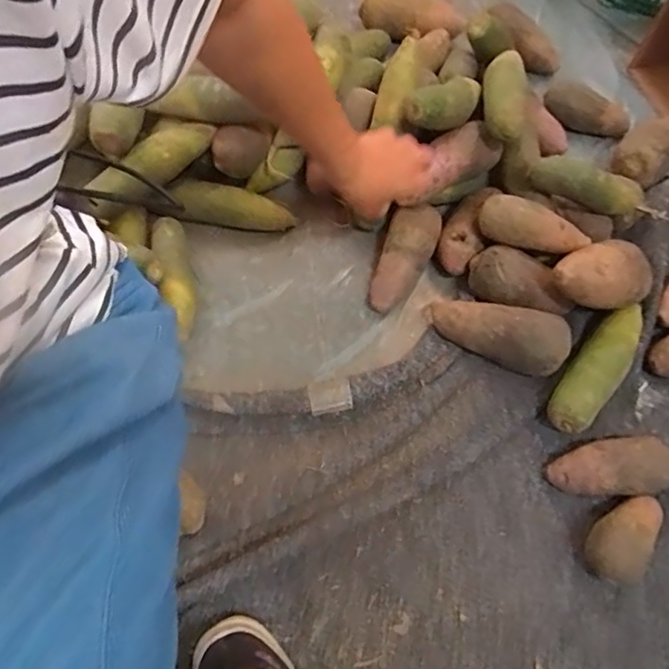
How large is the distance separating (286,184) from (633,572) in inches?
24.76

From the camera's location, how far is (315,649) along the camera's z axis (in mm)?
567

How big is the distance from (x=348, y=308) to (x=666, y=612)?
0.494 m

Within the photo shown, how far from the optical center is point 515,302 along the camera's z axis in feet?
2.284

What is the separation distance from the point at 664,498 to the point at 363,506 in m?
0.346

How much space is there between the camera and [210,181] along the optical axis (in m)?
0.746

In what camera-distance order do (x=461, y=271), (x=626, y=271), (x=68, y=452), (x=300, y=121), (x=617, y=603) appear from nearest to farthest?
1. (x=68, y=452)
2. (x=300, y=121)
3. (x=617, y=603)
4. (x=626, y=271)
5. (x=461, y=271)

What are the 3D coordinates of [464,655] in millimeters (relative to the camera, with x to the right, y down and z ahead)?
(133, 330, 570)

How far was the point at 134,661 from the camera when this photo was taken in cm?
23.3

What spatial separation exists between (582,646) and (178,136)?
742mm

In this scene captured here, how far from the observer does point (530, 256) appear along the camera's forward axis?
0.713 metres

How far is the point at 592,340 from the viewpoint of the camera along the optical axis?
677 mm

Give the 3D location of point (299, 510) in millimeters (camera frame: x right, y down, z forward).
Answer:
(-39, 195, 616)

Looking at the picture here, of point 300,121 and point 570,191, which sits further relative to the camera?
point 570,191

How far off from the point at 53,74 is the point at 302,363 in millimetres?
527

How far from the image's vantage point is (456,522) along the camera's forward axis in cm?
62.4

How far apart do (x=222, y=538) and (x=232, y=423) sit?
0.131 meters

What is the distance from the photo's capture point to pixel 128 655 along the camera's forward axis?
0.757 feet

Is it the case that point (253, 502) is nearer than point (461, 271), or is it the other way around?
point (253, 502)

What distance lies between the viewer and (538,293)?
2.256 feet

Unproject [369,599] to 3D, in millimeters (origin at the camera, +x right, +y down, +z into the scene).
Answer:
(37, 280, 588)

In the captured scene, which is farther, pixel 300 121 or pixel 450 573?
pixel 450 573

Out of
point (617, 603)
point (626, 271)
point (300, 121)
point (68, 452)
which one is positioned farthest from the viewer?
point (626, 271)
